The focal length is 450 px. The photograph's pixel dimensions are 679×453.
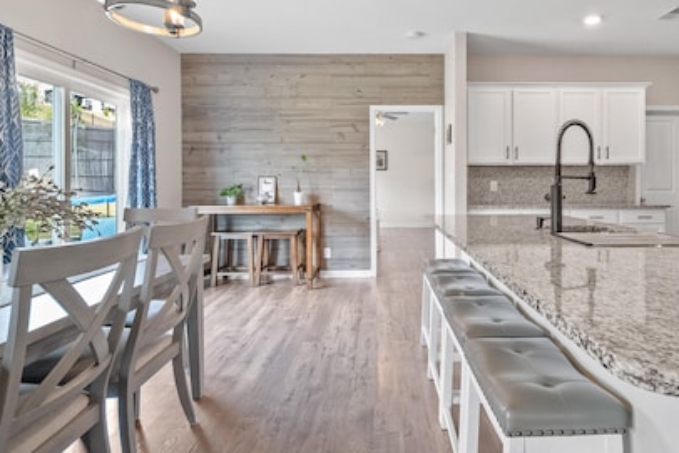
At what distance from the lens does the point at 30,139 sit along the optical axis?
338 cm

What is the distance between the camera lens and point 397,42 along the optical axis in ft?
15.0

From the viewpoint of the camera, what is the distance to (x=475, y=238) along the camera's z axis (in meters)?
1.91

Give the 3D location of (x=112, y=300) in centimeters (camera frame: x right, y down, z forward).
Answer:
(-67, 21, 146)

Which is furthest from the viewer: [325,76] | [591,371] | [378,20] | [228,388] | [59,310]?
[325,76]

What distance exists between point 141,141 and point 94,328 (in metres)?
3.43

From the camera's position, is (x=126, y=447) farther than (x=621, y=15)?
No

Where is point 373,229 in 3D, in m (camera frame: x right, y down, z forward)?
(0.43, 0.02, 5.23)

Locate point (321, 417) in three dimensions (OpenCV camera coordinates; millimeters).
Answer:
(-67, 915, 2271)

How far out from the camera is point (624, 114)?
14.5 ft

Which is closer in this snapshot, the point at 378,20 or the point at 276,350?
the point at 276,350

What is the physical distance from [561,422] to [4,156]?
3115mm

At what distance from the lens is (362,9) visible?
3.66 metres

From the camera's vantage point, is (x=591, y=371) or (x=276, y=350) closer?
(x=591, y=371)

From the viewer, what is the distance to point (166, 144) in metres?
5.13

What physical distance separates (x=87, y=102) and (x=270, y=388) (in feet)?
9.74

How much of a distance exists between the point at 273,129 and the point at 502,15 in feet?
9.23

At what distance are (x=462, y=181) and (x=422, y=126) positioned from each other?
6.30 meters

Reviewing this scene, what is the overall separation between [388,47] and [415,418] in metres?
3.88

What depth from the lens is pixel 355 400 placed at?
241cm

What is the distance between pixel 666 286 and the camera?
0.91m

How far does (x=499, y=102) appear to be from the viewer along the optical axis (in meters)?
4.56

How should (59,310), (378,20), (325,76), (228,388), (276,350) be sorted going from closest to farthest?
(59,310)
(228,388)
(276,350)
(378,20)
(325,76)
